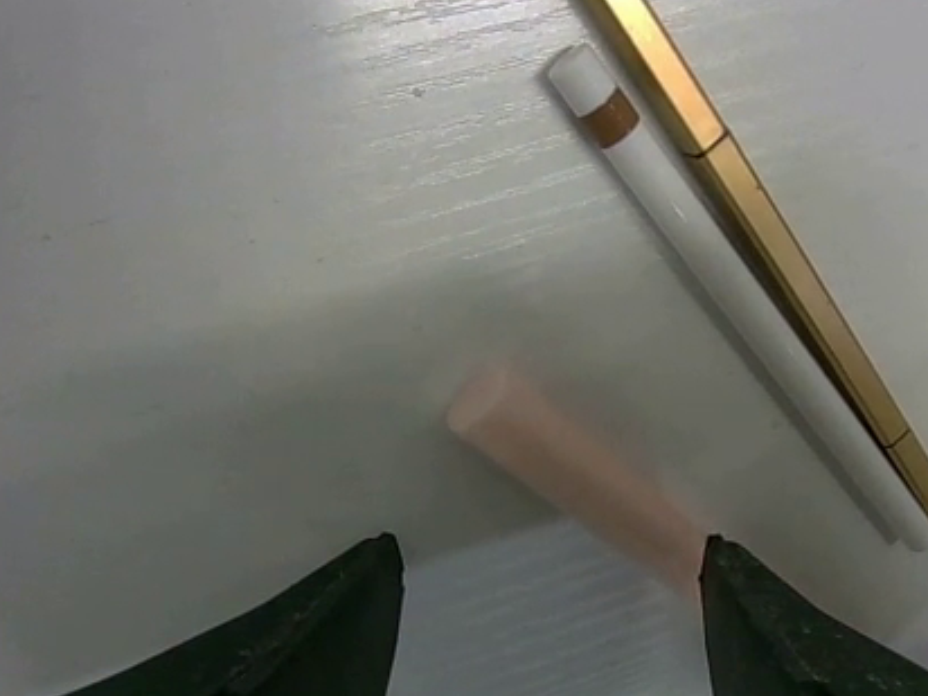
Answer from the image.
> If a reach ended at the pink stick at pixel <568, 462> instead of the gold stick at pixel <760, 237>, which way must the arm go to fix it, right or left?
right
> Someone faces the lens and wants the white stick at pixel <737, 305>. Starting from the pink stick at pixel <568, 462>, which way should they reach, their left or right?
left
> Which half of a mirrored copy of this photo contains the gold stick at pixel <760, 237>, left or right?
left
